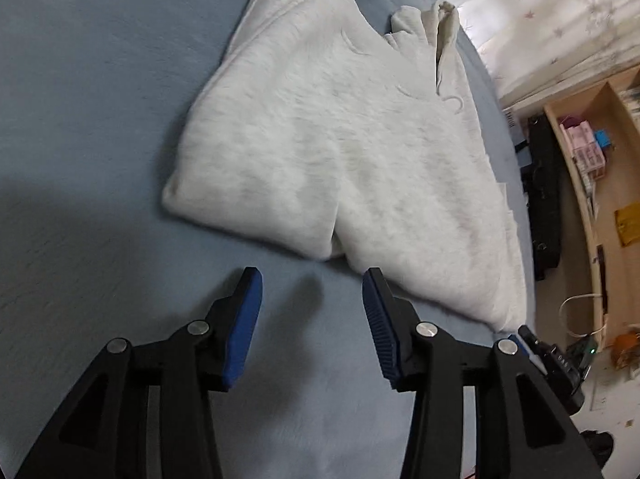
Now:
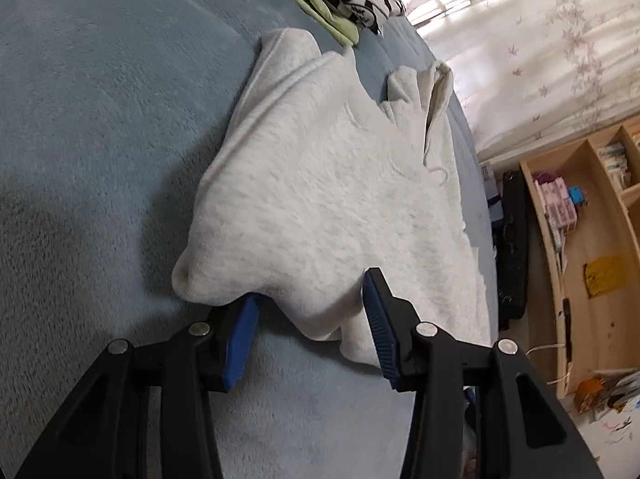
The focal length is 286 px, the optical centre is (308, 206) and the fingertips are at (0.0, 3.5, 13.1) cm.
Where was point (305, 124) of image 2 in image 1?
[284, 48]
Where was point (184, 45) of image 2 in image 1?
out of view
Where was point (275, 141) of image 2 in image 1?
[252, 67]
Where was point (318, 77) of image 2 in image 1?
[304, 8]
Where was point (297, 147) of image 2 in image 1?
[275, 71]
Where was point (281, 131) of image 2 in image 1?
[258, 58]
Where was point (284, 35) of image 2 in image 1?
out of view
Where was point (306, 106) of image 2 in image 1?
[286, 33]
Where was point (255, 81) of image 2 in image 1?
[246, 18]
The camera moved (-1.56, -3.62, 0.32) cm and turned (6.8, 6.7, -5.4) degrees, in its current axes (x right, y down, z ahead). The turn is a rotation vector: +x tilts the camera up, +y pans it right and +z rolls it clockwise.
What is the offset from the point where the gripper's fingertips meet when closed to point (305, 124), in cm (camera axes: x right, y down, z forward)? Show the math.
Match in image 1: (284, 48)
Lens distortion: too large to triangulate
Depth by eye ≈ 15.1 cm
Right of the camera ≈ -0.2 cm
Down from the camera ≈ -4.5 cm
Offset = (right, down, depth) - fingertips = (-0.2, -4.5, 15.1) - (0.0, 3.5, 13.1) = (-0.2, -8.0, 2.0) cm
Is that point where the fingertips would close? no
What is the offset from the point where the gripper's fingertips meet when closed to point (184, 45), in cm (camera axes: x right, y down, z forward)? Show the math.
Match in image 1: out of view, so can't triangulate
Depth by eye ≈ 14.3 cm
Right of the camera ≈ -7.6 cm
Down from the camera ≈ -9.9 cm
Offset = (right, down, depth) - fingertips = (-7.6, -9.9, 14.3) - (0.0, 3.5, 13.1) = (-7.6, -13.4, 1.2) cm
Is that point where the fingertips would close? no
